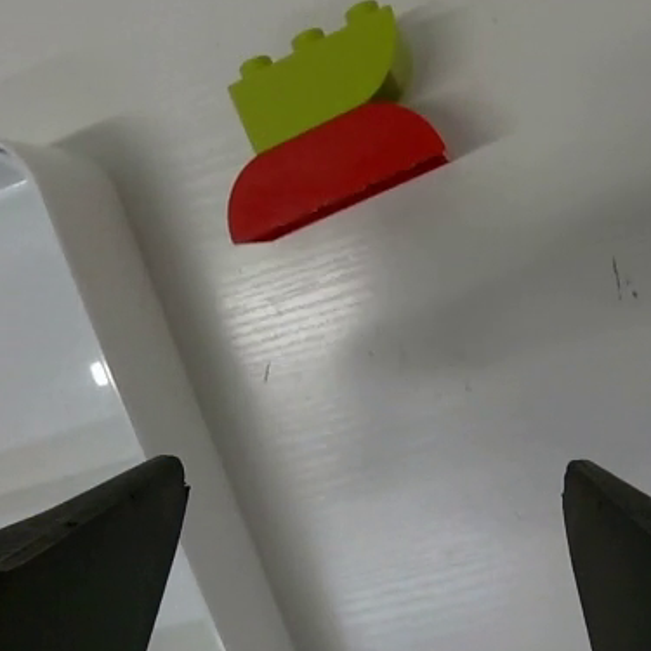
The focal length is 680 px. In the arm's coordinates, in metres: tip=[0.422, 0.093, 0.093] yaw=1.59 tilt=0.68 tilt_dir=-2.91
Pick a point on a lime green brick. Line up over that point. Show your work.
Lime green brick: at (353, 66)
Going straight down, the gripper lands at: (419, 399)
Offset right in the picture ≈ -0.012 m
Offset up in the picture ≈ 0.093 m
Picture right, in the arm's axes = (cos(yaw), sin(yaw)) = (cos(1.59), sin(1.59)) = (-0.019, 1.000)
Picture up, in the arm's axes = (-sin(yaw), cos(yaw)) = (-1.000, -0.019)
Move = offset right × picture right + offset up × picture up = -0.012 × (-0.019, 1.000) + 0.093 × (-1.000, -0.019) = (-0.093, -0.014) m
Target = tip + move = (0.422, 0.093) + (-0.093, -0.014) = (0.329, 0.079) m
Length of the move = √((-0.093)² + (-0.014)²) = 0.094 m
Lined up already (within 0.02 m)? 0.094 ≥ 0.02, so no
